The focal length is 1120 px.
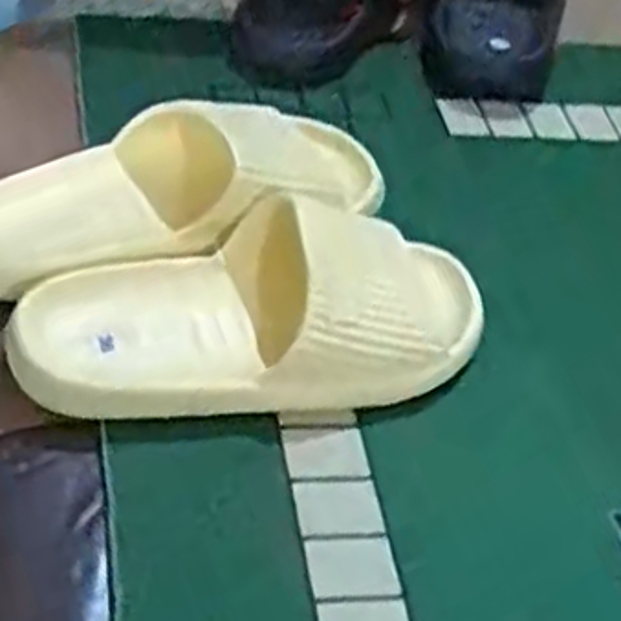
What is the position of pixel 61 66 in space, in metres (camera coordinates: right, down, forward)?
(-0.171, -0.167, 0.759)

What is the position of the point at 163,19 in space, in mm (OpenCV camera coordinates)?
(-103, -204, 780)

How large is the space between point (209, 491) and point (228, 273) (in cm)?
11.9

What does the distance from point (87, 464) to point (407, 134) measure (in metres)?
0.338

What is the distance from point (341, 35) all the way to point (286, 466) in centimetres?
39.2

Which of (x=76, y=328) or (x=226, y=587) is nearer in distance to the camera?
(x=226, y=587)

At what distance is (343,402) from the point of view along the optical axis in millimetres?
544

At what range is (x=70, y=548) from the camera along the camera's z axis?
1.566 ft

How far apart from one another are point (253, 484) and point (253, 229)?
0.446 ft

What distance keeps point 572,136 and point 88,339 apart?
15.89 inches

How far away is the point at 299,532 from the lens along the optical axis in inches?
19.51

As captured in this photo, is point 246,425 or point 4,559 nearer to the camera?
point 4,559

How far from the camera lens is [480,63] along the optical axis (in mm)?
764

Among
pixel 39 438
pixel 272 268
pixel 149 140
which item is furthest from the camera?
pixel 149 140

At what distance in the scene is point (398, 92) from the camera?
73.7cm

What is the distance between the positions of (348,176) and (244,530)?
0.761 ft

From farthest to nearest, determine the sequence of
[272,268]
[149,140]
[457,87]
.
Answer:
[457,87]
[149,140]
[272,268]

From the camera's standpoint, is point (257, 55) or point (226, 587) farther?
point (257, 55)

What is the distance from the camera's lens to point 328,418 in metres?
0.542

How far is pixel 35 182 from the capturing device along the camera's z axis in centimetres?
60.6

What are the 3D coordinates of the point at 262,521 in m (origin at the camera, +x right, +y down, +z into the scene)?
(-0.021, 0.093, 0.496)

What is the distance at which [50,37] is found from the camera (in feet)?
2.434

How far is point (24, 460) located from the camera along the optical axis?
0.504m
